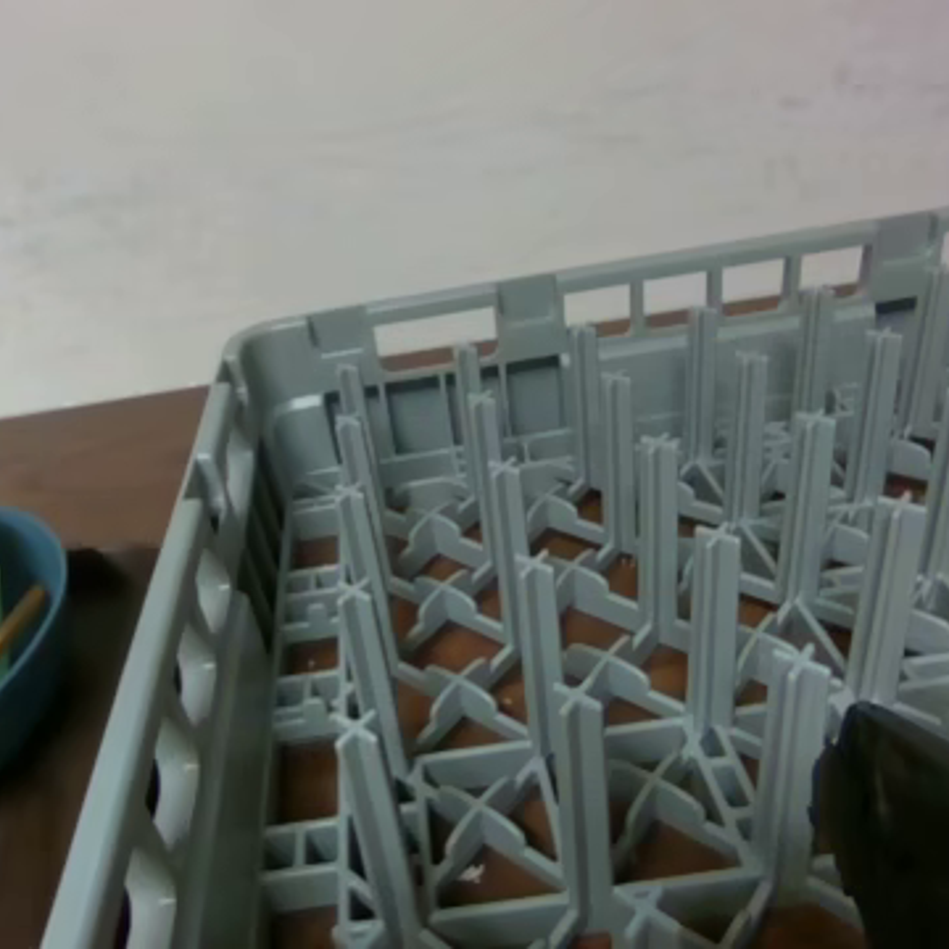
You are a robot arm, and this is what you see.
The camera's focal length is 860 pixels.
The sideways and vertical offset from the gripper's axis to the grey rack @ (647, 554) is 9.4 centimeters to the right and 9.0 centimeters down.
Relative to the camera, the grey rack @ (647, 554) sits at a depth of 31.9 centimeters.
